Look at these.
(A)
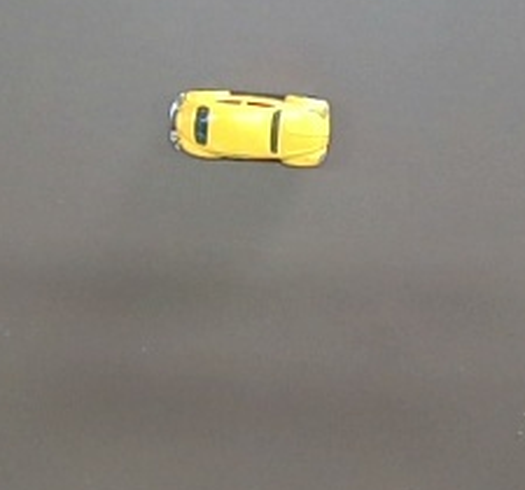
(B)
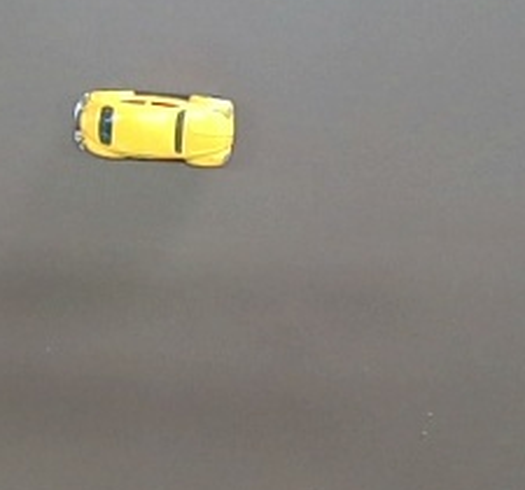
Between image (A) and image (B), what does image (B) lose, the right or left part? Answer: left
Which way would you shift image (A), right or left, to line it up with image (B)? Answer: left
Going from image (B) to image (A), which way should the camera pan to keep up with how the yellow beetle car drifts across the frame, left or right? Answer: right
